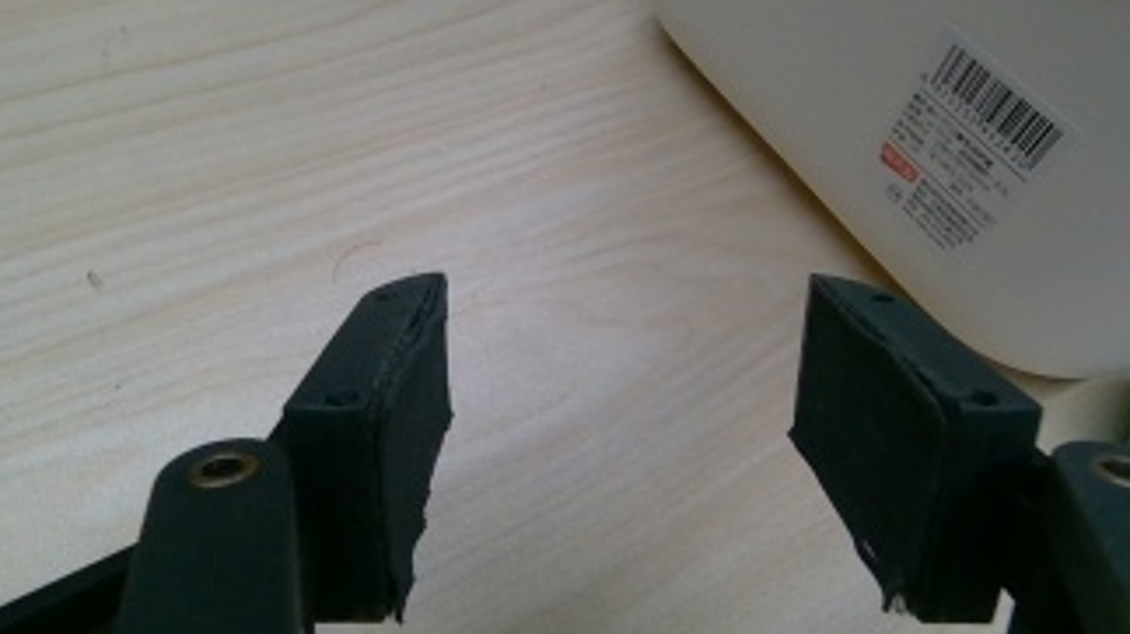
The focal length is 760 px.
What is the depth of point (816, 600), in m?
0.141
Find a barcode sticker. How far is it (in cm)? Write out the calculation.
Position in the image: (977, 134)
Opposite edges: (907, 105), (1021, 198)
Apparent size = sqrt((1021 - 907)^2 + (198 - 105)^2) = 147 px
Physical size ≈ 2.7 cm
Depth = focal length * physical size / apparent size = 760 * 2.7 / 147 = 14.0 cm
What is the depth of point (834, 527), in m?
0.149
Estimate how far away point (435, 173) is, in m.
0.192
